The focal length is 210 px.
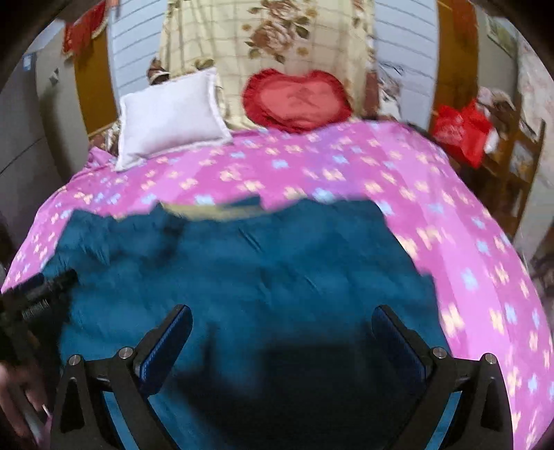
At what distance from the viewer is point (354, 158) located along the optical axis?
501mm

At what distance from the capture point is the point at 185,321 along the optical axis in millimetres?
99

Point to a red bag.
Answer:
(461, 132)

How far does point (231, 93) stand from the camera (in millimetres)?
709

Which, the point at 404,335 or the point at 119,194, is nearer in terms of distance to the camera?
the point at 404,335

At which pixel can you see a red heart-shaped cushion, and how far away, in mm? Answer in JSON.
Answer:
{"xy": [298, 100], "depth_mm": 707}

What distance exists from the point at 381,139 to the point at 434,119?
64.4 centimetres

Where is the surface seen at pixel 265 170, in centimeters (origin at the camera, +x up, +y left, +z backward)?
(16.2, 2.9, -44.5)

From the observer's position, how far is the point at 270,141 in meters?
0.609

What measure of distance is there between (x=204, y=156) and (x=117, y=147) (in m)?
0.521

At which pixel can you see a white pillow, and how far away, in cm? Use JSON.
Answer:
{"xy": [170, 114], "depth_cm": 56.3}

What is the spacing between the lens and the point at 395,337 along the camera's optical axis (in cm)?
7.8

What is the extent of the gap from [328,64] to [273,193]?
0.789m

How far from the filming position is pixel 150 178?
467 millimetres

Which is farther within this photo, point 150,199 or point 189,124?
point 189,124

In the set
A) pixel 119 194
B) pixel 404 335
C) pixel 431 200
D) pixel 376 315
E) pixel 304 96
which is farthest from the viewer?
pixel 304 96

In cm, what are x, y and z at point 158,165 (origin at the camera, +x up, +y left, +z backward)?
(23.0, 34.7, -51.7)

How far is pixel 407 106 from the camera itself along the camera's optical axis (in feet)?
2.598

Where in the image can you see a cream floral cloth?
[277, 38]

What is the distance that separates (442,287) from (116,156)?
3.563 ft

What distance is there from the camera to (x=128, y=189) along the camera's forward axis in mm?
436
